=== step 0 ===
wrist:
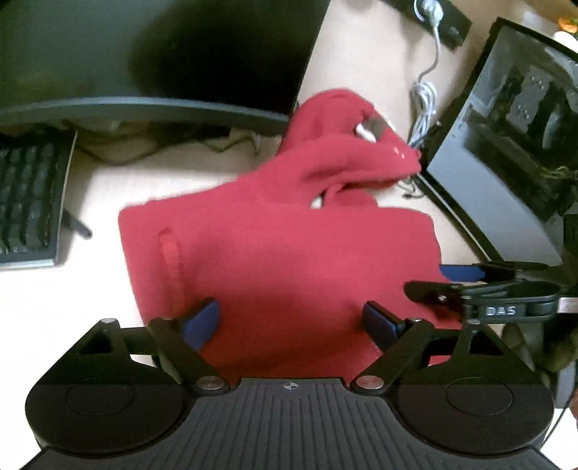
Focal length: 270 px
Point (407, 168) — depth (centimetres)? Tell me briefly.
It's about 28.6 cm away.
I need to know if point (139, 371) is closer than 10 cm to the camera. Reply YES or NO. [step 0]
YES
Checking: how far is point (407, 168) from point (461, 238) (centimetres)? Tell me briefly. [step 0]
They're about 23.9 cm apart.
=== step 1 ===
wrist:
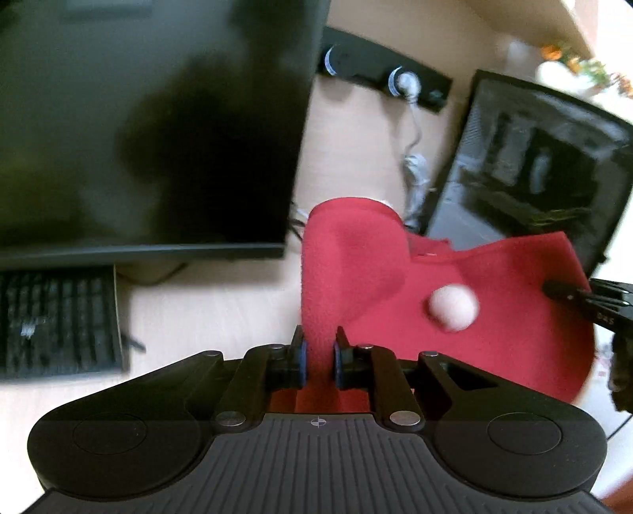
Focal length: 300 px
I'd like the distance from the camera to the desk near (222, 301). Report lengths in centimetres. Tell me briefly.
Somewhere near 36.5 cm.
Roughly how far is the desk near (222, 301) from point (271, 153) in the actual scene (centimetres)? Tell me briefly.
They're about 19.8 cm apart.
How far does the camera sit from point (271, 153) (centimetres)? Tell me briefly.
That's 25.3 cm.
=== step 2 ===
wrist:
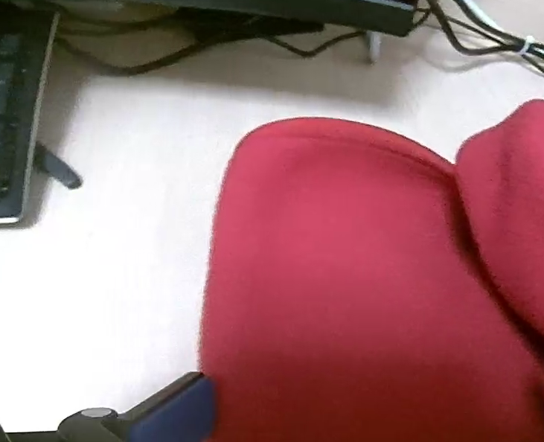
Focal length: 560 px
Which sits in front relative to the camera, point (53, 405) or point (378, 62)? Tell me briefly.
That would be point (53, 405).
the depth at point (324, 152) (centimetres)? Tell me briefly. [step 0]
The depth is 23.2 cm.
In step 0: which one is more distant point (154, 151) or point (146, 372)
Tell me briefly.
My answer is point (154, 151).
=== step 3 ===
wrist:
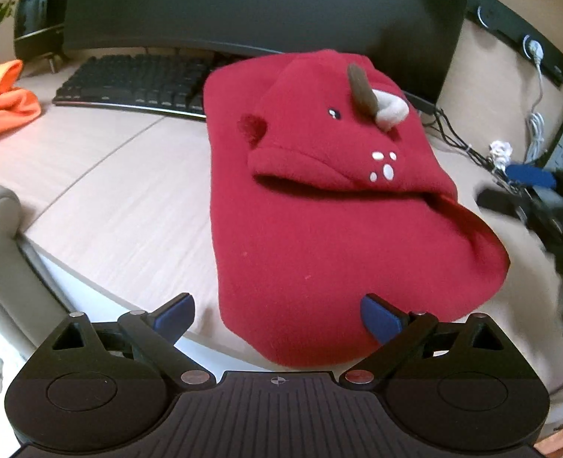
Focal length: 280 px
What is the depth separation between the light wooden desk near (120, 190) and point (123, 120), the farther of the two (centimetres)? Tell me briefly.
Looks like 9.0 cm.
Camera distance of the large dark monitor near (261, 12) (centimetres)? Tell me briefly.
Around 32.9 cm.
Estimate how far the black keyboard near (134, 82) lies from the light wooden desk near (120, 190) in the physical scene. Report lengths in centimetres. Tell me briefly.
Roughly 23.8 cm.
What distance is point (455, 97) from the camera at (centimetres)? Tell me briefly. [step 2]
It's roughly 40.6 cm from the lens.
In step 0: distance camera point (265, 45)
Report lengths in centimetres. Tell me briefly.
About 16.1 cm from the camera.
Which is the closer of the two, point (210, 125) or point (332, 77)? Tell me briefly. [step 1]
Should be point (210, 125).
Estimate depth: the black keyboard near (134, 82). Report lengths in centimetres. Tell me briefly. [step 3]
Estimated at 34.5 cm.
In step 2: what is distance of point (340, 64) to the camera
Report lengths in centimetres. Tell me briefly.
About 40.9 cm from the camera.
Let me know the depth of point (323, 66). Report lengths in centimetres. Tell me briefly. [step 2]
Approximately 40.1 cm.
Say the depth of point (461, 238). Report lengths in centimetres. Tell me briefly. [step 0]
42.3 cm.
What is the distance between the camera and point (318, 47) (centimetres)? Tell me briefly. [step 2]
41.4 cm, roughly.
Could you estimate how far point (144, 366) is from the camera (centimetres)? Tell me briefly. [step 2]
Somewhere near 21.1 cm.
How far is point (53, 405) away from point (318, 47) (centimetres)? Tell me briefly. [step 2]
roughly 32.0 cm
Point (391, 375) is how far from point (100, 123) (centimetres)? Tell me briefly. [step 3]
About 41.6 cm, straight-line.
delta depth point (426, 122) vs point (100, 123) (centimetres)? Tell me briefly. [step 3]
22.8 cm, approximately.
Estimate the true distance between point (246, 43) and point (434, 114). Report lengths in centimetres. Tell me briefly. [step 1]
46.8 cm or so.
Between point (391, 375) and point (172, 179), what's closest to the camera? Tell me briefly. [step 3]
Point (391, 375) is nearer.
